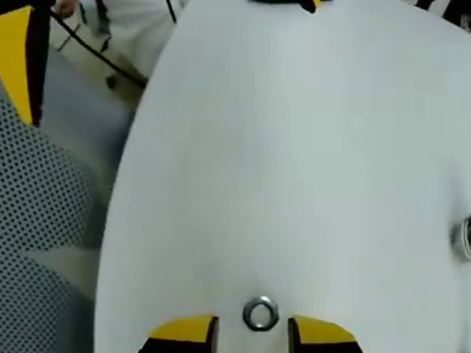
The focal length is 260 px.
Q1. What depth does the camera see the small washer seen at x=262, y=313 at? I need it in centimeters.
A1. 13.3 cm.

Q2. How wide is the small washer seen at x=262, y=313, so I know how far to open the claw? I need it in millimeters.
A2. 20 mm.

